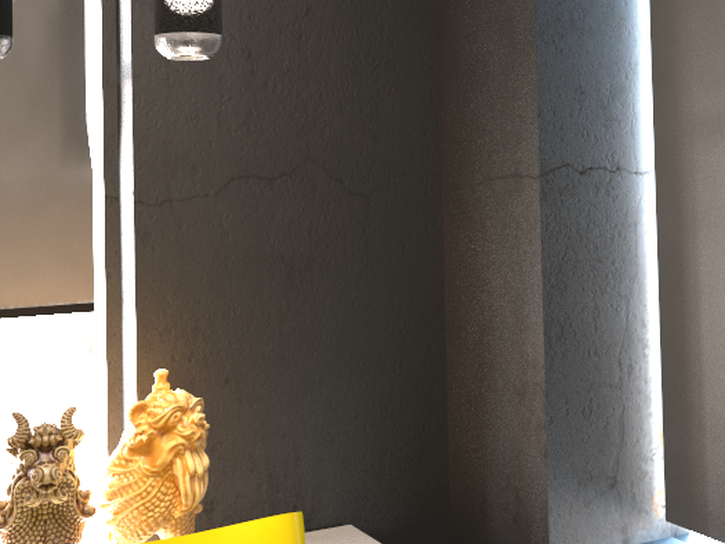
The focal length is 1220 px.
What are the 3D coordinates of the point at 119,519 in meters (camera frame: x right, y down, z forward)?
(-0.68, 0.69, 3.67)

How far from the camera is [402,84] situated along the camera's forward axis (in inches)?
172

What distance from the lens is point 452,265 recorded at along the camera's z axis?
4.41m

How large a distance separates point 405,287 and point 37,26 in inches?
60.2

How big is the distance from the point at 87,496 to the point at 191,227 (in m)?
0.91

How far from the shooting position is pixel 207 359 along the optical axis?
4152mm

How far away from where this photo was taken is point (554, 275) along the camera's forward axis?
3866mm

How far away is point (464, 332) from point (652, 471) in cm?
80

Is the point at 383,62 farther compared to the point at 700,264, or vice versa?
the point at 383,62

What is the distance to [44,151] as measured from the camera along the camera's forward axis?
13.5 ft

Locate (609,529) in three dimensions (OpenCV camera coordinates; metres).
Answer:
(0.80, 0.83, 4.00)

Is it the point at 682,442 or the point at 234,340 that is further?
the point at 234,340

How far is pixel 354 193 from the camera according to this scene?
4319 millimetres

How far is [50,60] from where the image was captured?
161 inches

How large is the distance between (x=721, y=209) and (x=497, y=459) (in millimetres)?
1161

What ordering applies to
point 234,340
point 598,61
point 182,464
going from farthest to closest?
point 234,340 → point 598,61 → point 182,464

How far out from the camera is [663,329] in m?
3.98

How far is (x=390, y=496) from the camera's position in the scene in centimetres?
445

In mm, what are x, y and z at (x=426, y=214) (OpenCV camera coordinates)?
(230, -207, 4434)

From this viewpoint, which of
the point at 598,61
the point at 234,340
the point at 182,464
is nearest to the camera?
the point at 182,464

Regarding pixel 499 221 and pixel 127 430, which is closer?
pixel 127 430

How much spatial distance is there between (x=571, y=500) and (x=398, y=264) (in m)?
1.03

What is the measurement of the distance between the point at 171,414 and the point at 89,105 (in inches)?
51.9
